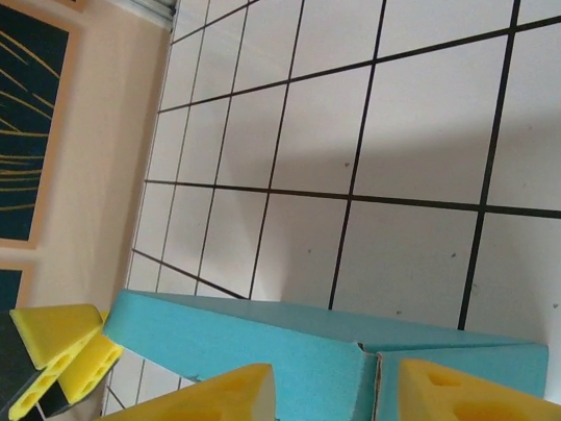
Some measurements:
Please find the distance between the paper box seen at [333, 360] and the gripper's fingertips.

0.024 metres

